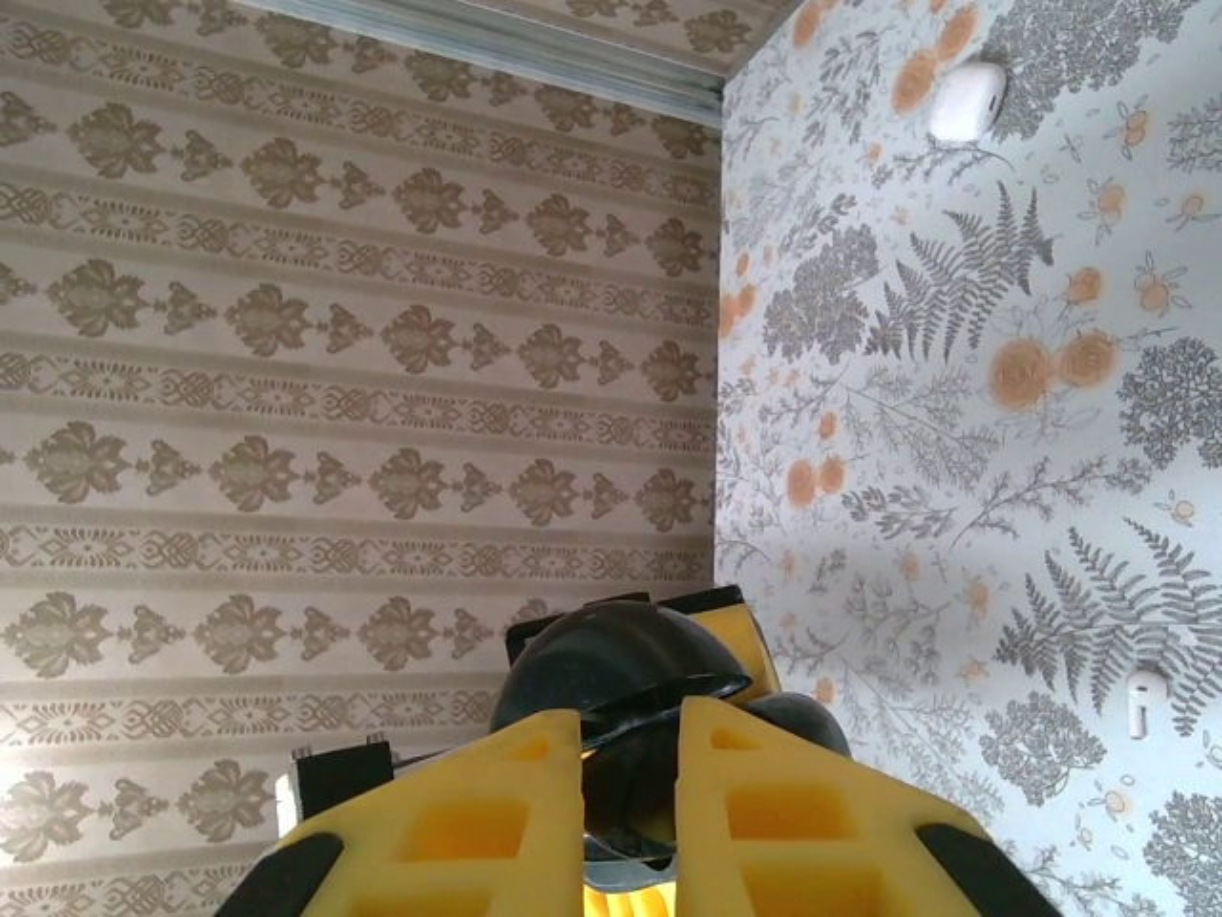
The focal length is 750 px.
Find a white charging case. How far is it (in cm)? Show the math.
Pixel: (974, 86)
Edges: (937, 95), (998, 110)
Span in the image = √((998 − 937)² + (110 − 95)²) = 63 px
Actual span ≈ 3.9 cm
Distance = focal length × actual span ÷ span in the image = 750 × 3.9 ÷ 63 = 46.4 cm
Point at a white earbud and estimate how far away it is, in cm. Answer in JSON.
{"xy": [1148, 686], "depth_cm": 33.7}
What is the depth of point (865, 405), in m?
0.544
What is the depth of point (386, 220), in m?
0.729
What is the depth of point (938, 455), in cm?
47.5
